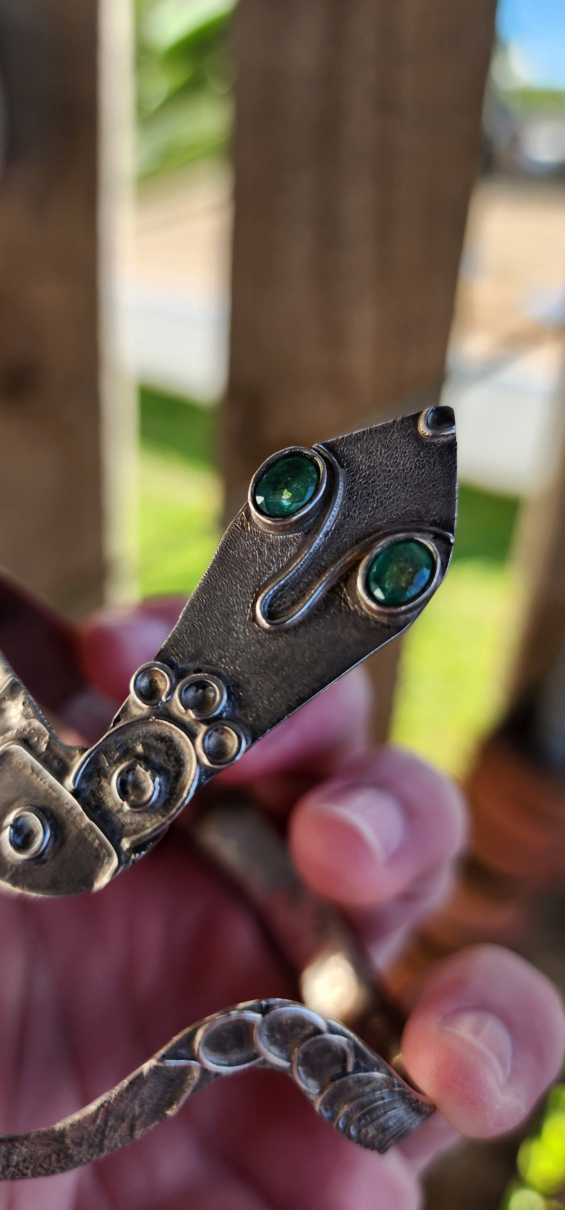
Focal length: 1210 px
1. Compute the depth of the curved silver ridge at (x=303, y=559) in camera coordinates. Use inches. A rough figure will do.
4 in
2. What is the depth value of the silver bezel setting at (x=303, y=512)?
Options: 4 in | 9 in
4 in
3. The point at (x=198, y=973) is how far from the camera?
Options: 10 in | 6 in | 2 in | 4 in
6 in
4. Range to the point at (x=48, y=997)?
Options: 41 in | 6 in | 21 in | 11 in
6 in
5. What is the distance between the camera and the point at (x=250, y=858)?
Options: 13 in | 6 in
6 in
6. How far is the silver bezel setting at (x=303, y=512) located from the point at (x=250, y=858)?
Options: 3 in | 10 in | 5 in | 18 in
3 in
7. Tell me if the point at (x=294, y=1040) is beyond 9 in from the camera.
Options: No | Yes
No
